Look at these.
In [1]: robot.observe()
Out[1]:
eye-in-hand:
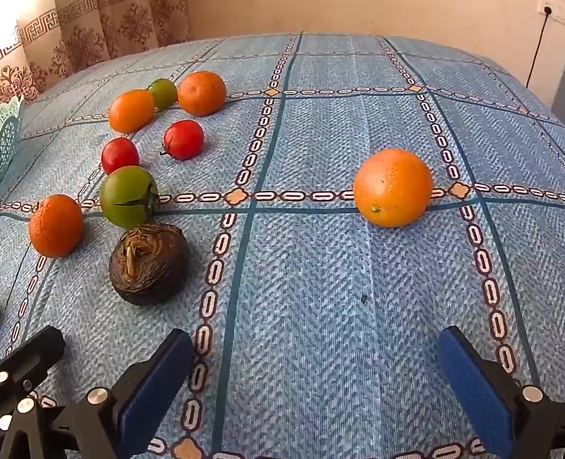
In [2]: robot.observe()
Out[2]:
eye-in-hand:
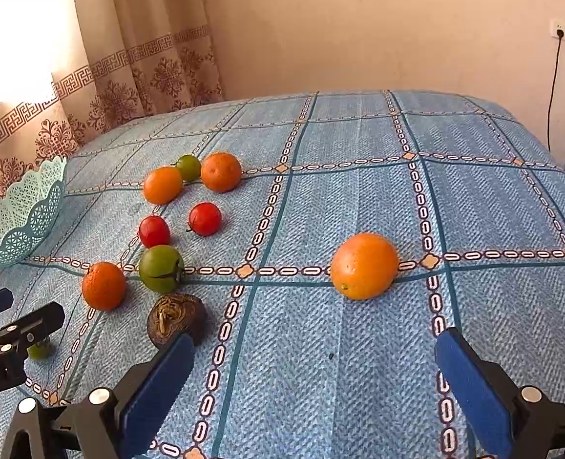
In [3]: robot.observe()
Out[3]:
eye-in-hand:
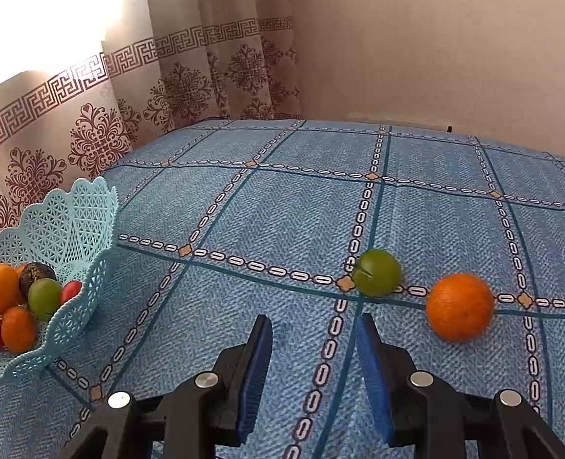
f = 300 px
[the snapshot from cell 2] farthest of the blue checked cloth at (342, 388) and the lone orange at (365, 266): the lone orange
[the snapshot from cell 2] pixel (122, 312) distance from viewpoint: 20.2 cm
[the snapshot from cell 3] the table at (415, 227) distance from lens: 21.5 cm
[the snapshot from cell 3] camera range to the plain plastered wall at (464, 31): 71.6 cm
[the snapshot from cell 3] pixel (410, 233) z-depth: 21.0 cm
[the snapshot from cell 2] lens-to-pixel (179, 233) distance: 25.8 cm
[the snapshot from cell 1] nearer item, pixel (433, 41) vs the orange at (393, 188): the orange at (393, 188)
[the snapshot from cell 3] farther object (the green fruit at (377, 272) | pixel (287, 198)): pixel (287, 198)
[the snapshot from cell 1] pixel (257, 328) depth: 11.6 cm
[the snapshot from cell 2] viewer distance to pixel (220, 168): 27.4 cm
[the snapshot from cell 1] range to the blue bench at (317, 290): 12.5 cm
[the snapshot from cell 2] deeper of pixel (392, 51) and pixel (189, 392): pixel (392, 51)
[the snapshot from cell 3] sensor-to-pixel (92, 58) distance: 33.2 cm
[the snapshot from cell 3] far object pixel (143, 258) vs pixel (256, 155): pixel (256, 155)
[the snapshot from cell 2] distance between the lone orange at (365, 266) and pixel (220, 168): 17.3 cm
